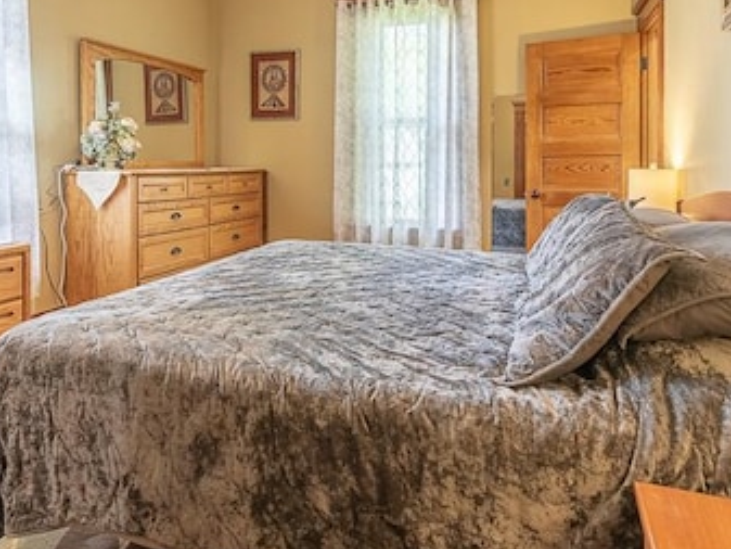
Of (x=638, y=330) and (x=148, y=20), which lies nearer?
(x=638, y=330)

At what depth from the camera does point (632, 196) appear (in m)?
3.00

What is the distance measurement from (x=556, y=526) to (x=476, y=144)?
3.70 meters

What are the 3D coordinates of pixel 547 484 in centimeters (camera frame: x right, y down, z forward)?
(31, 35, 110)

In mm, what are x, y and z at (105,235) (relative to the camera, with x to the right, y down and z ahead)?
(-1638, -254, 3641)

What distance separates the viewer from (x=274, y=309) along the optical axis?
1.69m

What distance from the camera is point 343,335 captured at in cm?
149

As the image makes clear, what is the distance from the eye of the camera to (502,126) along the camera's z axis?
177 inches

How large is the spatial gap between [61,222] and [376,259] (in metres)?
2.30

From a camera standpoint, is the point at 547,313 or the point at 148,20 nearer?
the point at 547,313

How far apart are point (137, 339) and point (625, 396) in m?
1.04

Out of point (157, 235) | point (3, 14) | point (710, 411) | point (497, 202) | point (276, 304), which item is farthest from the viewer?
point (497, 202)

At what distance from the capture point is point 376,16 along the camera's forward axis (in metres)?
4.51

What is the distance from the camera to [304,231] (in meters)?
5.13

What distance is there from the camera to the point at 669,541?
90 cm

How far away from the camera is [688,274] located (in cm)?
125

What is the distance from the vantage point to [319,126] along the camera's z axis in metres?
4.94

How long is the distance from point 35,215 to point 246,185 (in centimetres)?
184

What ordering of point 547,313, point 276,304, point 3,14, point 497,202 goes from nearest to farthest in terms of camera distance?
point 547,313, point 276,304, point 3,14, point 497,202

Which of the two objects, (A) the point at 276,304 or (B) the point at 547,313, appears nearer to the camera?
(B) the point at 547,313

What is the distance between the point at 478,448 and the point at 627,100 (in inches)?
135

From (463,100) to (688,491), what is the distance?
378cm

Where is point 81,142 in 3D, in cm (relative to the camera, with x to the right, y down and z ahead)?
(-186, -87, 371)
